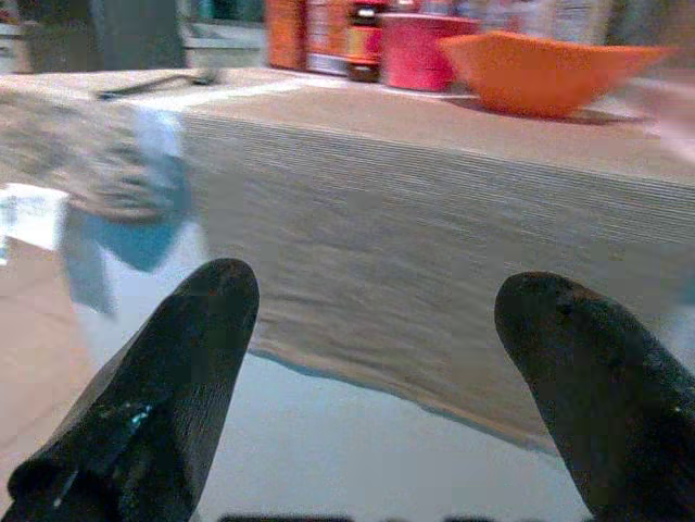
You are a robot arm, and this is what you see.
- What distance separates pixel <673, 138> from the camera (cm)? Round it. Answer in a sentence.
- Pixel <673, 138> is at a depth of 32 centimetres.
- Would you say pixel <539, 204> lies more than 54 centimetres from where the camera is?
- No.
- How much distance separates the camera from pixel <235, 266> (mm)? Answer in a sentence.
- Relative to the camera, pixel <235, 266> sits at a depth of 95 millimetres.
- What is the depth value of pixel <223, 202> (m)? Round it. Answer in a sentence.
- Measured from the camera, pixel <223, 202> is 0.32 metres away.
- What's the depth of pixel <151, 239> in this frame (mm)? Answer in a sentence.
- From where the picture was taken, pixel <151, 239> is about 378 millimetres away.
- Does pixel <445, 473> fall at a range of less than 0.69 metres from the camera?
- Yes.
